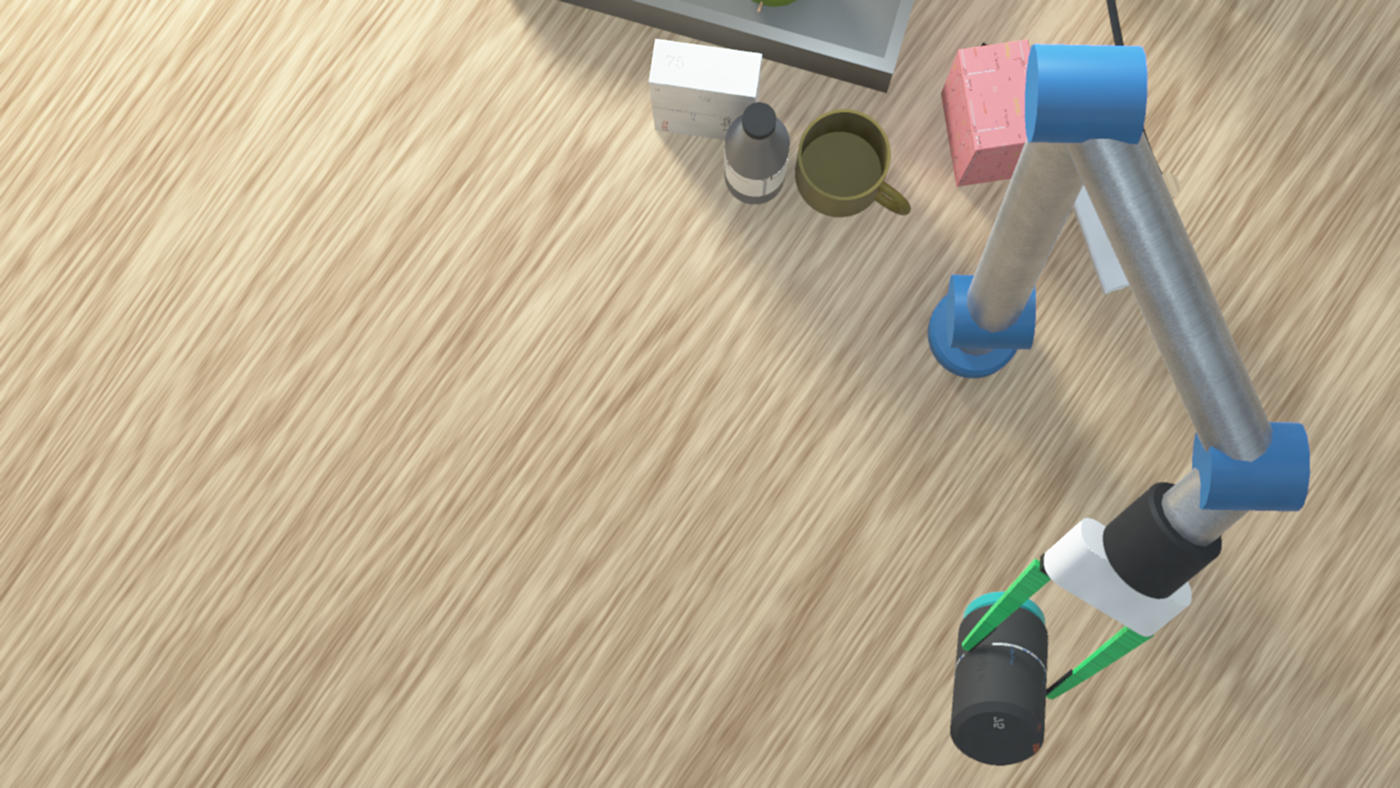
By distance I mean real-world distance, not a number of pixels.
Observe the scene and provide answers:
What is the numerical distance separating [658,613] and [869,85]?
0.555m

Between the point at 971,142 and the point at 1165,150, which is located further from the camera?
the point at 1165,150

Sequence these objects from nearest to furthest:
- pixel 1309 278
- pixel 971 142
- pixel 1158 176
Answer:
pixel 1158 176, pixel 971 142, pixel 1309 278

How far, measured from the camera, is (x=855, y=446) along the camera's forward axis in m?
2.107

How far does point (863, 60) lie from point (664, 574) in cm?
52.7

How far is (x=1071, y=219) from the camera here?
6.989 feet

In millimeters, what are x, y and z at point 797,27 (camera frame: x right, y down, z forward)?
(96, -362, 2151)

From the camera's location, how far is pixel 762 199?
2114mm

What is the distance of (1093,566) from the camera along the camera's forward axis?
169.8cm

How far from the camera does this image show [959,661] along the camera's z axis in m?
1.813

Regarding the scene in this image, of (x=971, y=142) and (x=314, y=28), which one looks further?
(x=314, y=28)

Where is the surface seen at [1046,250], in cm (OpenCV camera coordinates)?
(27.7, -11.5, 173.8)

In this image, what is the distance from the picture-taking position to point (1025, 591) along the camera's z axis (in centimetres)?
174.8

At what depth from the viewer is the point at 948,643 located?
2.085 meters

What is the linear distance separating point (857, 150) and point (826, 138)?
0.033 m

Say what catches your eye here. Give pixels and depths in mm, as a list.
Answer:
- mug (846,165): 2134 mm
- jar (1001,686): 1759 mm

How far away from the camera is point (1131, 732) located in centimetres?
207.4

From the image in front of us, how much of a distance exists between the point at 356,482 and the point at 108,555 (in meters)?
0.249
